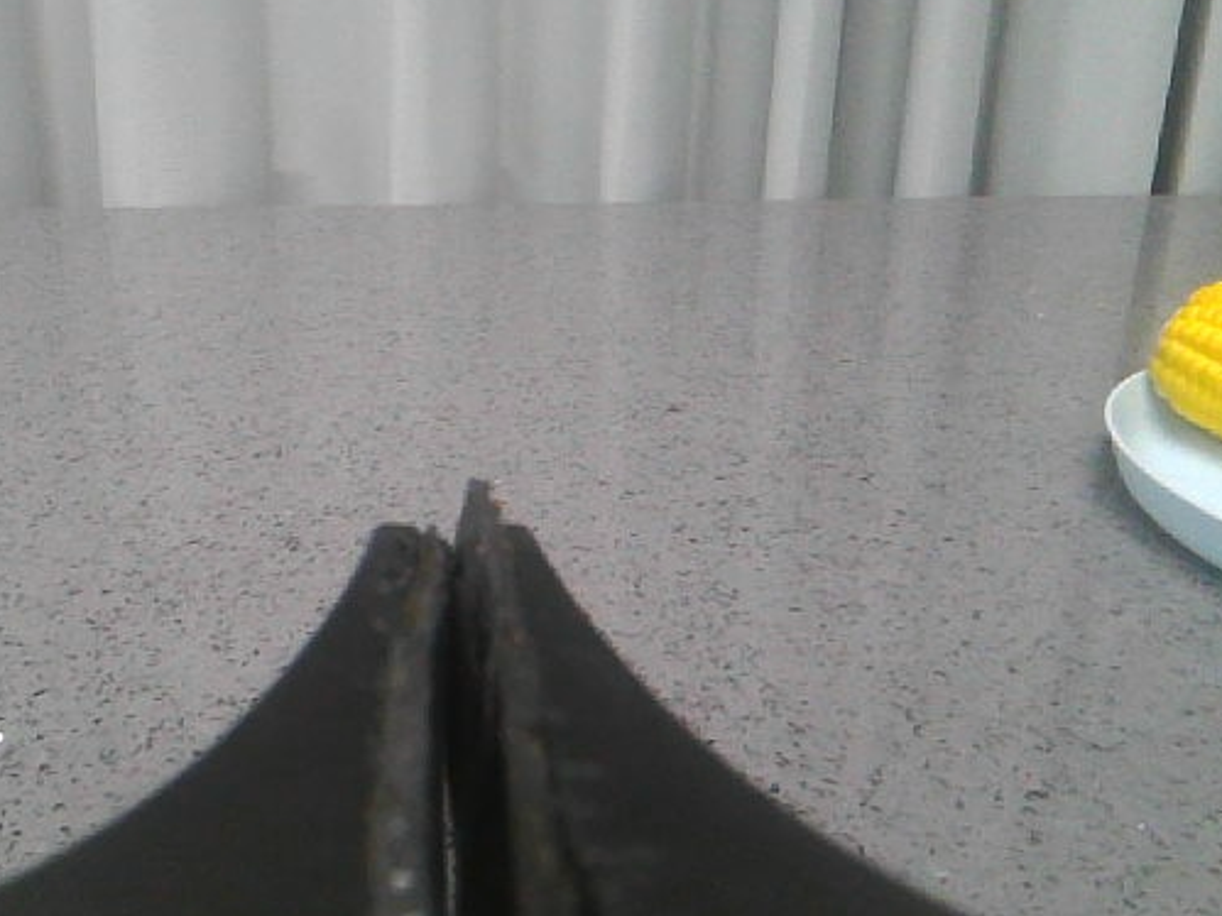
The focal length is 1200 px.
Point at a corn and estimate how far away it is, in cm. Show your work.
Pixel: (1198, 349)
Edge pixels: (1195, 292), (1195, 424)
Apparent size = 424 - 292 = 132 px
Physical size: about 4.4 cm
Distance = focal length * physical size / apparent size = 1200 * 4.4 / 132 = 40.0 cm
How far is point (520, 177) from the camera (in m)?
0.77
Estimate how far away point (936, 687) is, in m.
0.28
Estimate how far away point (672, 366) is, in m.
0.47
